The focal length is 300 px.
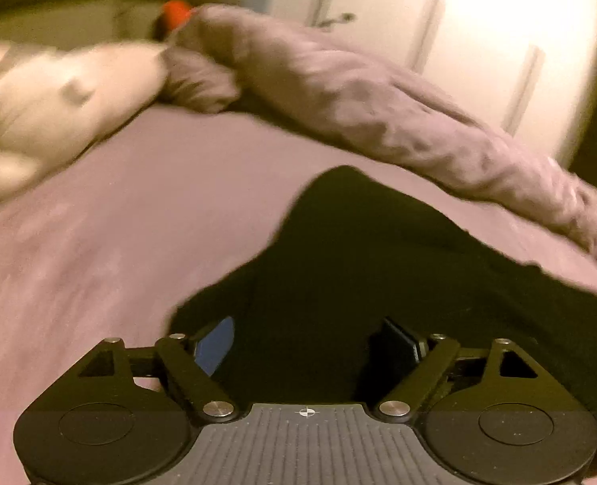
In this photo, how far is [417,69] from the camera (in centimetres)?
173.6

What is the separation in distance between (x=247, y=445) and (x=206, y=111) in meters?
0.616

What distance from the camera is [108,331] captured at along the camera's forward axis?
15.6 cm

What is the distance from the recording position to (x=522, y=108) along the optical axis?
152.3 cm

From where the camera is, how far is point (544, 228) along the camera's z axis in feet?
1.776

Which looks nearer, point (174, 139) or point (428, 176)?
point (174, 139)

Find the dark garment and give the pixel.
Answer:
(385, 274)

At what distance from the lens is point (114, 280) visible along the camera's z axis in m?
0.188

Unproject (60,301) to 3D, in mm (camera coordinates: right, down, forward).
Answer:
(-168, 40, 159)

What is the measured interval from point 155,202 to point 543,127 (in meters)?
2.409

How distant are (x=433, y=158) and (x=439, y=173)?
0.113 feet

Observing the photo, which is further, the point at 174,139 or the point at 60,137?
the point at 174,139

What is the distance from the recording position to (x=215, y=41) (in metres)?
0.519

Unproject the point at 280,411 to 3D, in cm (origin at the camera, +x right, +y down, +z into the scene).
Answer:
(-0.4, 3.9, 6.1)

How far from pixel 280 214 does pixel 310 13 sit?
224.2 cm

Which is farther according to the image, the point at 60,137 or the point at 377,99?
the point at 377,99

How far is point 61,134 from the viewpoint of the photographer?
24.1cm

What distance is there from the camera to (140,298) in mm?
183
